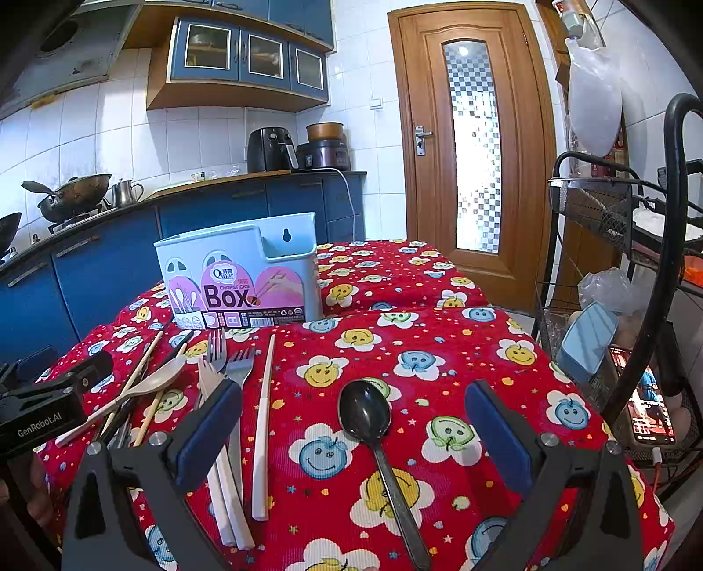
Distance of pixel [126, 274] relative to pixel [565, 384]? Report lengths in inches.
About 37.2 in apart.
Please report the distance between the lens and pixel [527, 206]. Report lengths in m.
I'd say 1.122 m.
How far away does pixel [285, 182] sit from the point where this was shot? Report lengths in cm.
Somewhere near 106.0 cm.
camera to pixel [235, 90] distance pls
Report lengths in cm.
It's 92.4 cm away.
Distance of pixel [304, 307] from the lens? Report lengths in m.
The camera is 0.275 m from pixel [304, 307].
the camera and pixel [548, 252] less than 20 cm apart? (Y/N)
N
